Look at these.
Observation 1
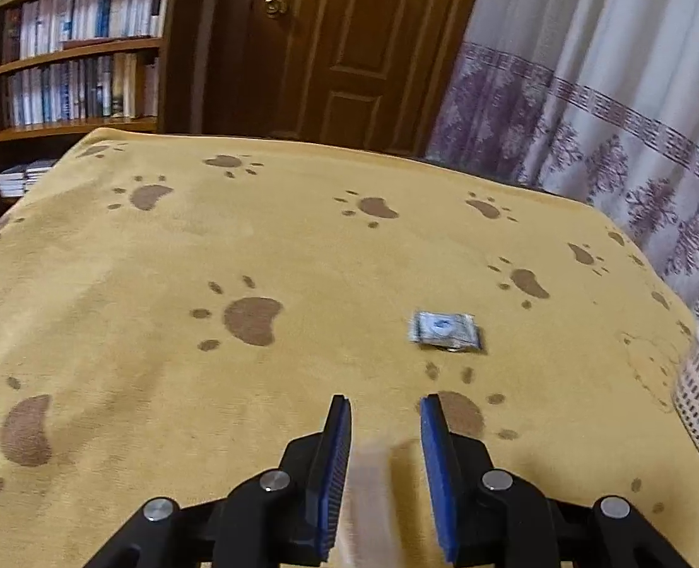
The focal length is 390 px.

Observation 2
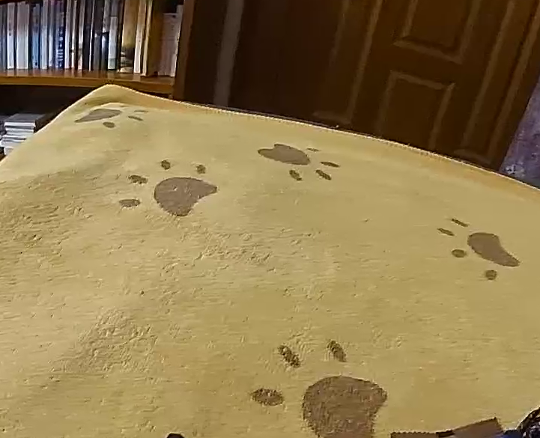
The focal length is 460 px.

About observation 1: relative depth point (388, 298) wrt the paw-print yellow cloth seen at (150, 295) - 4.9 centimetres
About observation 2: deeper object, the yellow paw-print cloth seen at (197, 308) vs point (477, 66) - Point (477, 66)
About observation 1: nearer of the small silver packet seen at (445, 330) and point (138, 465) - Point (138, 465)
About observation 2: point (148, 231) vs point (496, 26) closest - Point (148, 231)
